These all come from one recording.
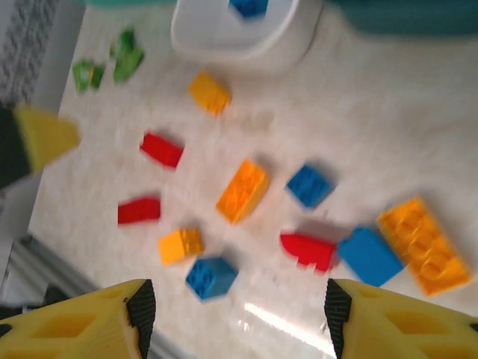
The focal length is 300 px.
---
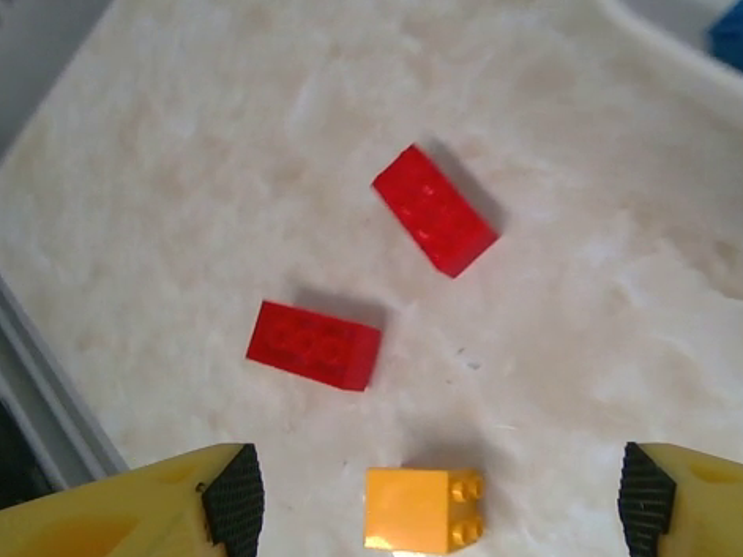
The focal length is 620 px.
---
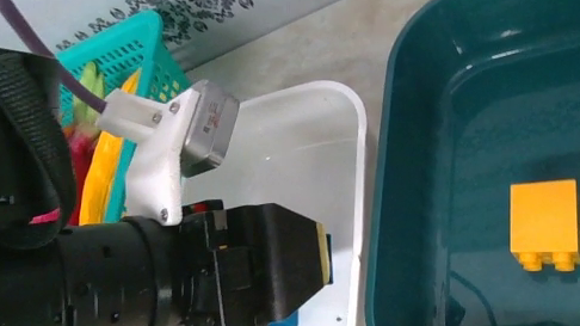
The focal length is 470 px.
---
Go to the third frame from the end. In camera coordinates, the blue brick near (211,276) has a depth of 28.6 centimeters.
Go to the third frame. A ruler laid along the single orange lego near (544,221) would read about 4.7 centimeters.
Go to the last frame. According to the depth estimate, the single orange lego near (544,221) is 24.5 centimeters from the camera.
